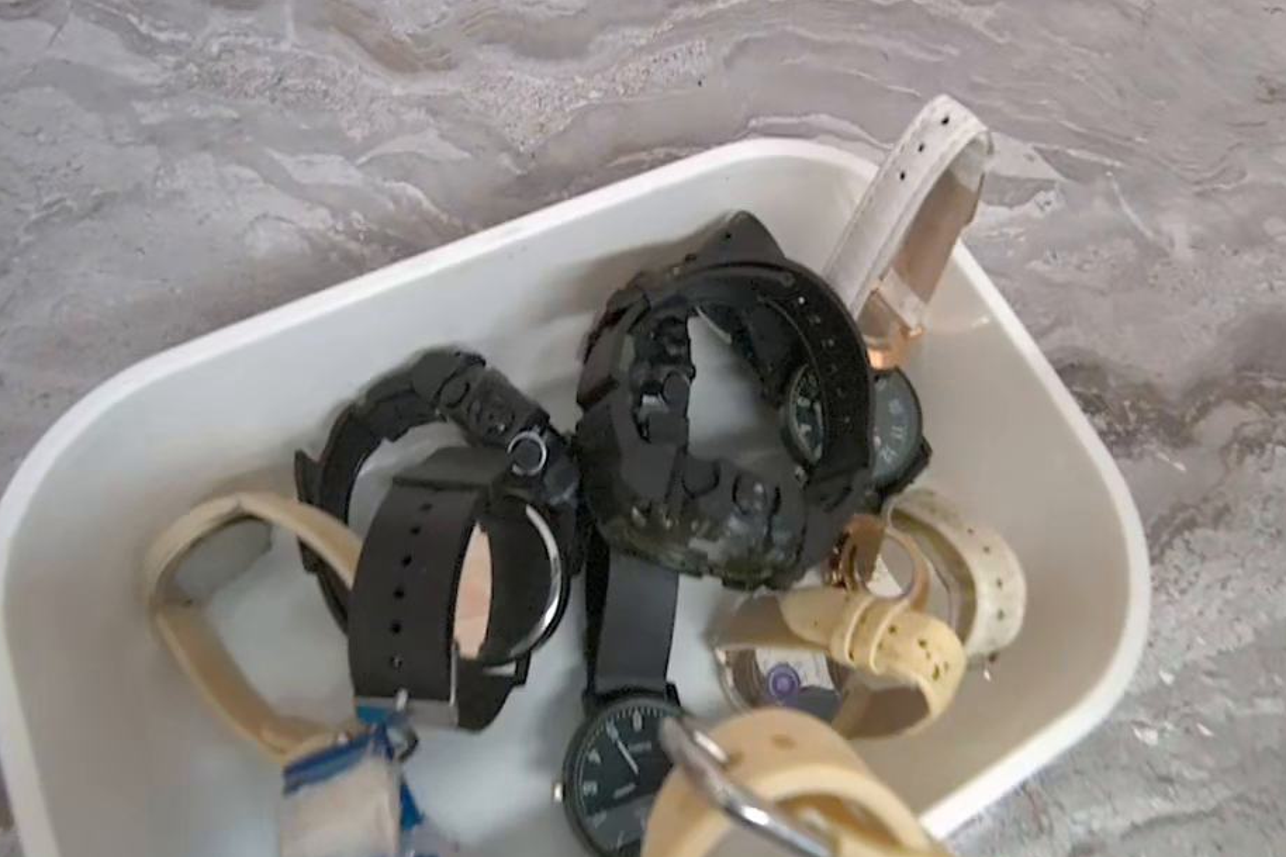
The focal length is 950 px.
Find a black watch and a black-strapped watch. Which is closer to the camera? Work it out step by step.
Black watch: at (436, 645), depth ≈ 18.1 cm
Black-strapped watch: at (746, 528), depth ≈ 21.2 cm
Compare the depths: 18.1 < 21.2
Closer to the camera: black watch
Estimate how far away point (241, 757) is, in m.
0.234
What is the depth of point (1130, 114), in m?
0.373
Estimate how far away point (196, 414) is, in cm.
21.5
